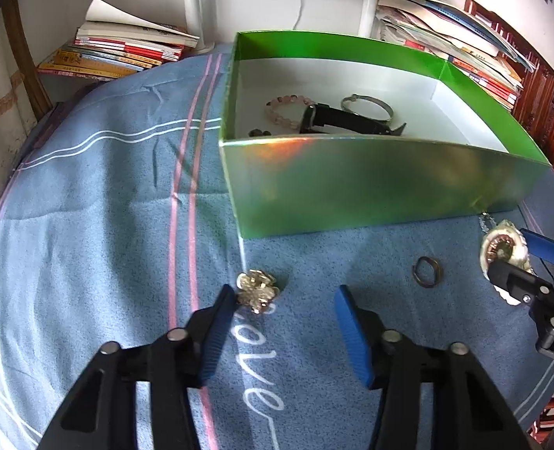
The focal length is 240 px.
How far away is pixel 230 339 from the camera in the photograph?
0.11 meters

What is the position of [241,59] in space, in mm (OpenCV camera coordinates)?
(-40, -181, 215)

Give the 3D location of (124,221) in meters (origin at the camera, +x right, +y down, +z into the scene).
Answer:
(-0.112, -0.003, 0.151)

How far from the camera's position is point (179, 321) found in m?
0.12

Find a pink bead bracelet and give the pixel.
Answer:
(284, 112)

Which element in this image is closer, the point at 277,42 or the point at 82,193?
the point at 82,193

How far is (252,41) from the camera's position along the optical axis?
0.20m

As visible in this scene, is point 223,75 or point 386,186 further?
point 223,75

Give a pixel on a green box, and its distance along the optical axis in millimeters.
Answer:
(381, 184), 111 millimeters

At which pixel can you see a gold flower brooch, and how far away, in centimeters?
[255, 291], 12.5 centimeters

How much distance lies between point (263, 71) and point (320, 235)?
0.659 ft

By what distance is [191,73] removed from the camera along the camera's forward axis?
0.28 metres

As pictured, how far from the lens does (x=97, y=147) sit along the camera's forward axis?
0.20 meters

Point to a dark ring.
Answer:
(426,270)

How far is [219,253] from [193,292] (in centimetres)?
2.8

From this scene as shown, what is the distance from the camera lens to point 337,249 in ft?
0.47

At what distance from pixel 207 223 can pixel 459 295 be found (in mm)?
177

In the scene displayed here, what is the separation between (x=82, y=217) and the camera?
0.504 feet

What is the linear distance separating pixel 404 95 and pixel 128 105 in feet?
1.22

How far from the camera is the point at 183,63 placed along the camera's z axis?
296 millimetres
